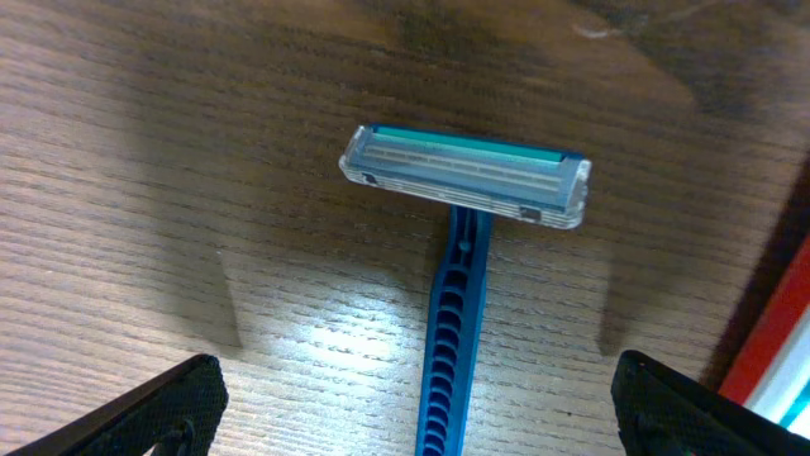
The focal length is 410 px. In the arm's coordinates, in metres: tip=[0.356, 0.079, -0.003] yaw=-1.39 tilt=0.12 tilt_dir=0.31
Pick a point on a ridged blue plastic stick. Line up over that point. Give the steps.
Ridged blue plastic stick: at (460, 284)
Where the gripper would land: (404, 350)
Offset right in the image ≈ 0.013 m
Offset up in the image ≈ 0.020 m
Image right, in the arm's axes = (cos(yaw), sin(yaw)) = (cos(-1.39), sin(-1.39)) = (0.180, -0.984)
Image up, in the arm's axes = (-sin(yaw), cos(yaw)) = (0.984, 0.180)
Move = offset right × image right + offset up × image up = 0.013 × (0.180, -0.984) + 0.020 × (0.984, 0.180) = (0.022, -0.009) m
New position = tip + move = (0.356, 0.079) + (0.022, -0.009) = (0.378, 0.070) m
Distance to move = √(0.022² + (-0.009)²) = 0.024 m
Lined up before moving (within 0.02 m)? 0.024 ≥ 0.02, so no
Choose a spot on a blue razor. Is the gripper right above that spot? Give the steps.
Blue razor: at (515, 181)
Where the gripper would land: (404, 350)
Offset right in the image ≈ 0.019 m
Offset up in the image ≈ 0.048 m
Image right, in the arm's axes = (cos(yaw), sin(yaw)) = (cos(-1.39), sin(-1.39)) = (0.180, -0.984)
Image up, in the arm's axes = (-sin(yaw), cos(yaw)) = (0.984, 0.180)
Move = offset right × image right + offset up × image up = 0.019 × (0.180, -0.984) + 0.048 × (0.984, 0.180) = (0.051, -0.010) m
New position = tip + move = (0.356, 0.079) + (0.051, -0.010) = (0.407, 0.069) m
Distance to move = √(0.051² + (-0.010)²) = 0.052 m
Lined up (within 0.02 m)? 0.052 ≥ 0.02, so no
